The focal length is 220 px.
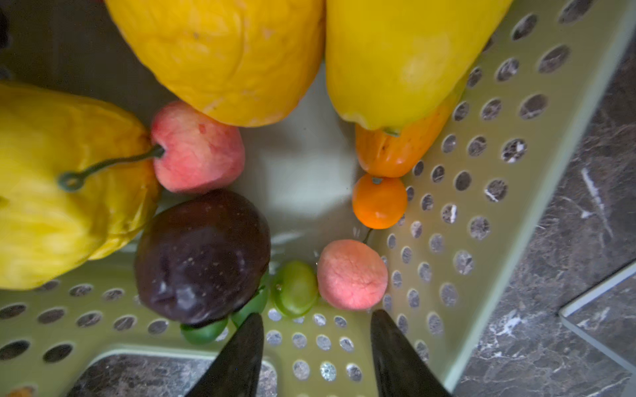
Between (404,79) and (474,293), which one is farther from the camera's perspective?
(474,293)

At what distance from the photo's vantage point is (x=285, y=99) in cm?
7.8

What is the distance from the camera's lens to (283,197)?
0.460ft

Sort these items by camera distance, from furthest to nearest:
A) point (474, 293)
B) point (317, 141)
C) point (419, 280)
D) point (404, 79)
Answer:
point (317, 141) > point (419, 280) > point (474, 293) > point (404, 79)

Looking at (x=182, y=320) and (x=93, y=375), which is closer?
(x=182, y=320)

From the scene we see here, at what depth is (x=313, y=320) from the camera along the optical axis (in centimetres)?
14.2

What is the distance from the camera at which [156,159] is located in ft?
0.305

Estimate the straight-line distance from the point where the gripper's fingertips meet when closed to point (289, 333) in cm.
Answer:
4.6

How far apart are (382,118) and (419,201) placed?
71mm

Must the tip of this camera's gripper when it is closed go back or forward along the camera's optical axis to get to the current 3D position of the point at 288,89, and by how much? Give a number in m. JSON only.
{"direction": "back", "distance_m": 0.020}

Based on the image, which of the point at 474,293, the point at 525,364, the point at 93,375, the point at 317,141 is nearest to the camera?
the point at 474,293

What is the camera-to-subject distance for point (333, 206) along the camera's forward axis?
14.7 centimetres

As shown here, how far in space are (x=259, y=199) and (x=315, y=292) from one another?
0.063 m

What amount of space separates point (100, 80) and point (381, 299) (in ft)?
0.613

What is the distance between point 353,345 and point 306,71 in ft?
0.459

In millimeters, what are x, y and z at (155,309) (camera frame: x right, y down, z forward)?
(-66, 43, 90)

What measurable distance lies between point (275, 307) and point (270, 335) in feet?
0.045

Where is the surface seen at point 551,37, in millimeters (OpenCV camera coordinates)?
(83, -53, 79)

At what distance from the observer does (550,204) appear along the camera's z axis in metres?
0.183

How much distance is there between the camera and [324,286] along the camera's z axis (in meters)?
0.128

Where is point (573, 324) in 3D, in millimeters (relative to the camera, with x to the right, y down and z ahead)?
(245, 115, 212)

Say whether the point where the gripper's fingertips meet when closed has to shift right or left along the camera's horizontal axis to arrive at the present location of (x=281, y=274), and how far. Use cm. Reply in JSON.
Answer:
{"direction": "left", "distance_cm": 2.1}

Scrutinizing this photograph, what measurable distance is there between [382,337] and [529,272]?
0.207 meters

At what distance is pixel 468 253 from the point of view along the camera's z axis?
0.304ft

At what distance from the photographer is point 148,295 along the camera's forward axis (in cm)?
8.7

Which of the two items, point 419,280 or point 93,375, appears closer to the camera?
point 419,280

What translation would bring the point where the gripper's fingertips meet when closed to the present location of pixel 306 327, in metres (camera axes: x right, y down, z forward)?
(-0.006, 0.025, 0.041)
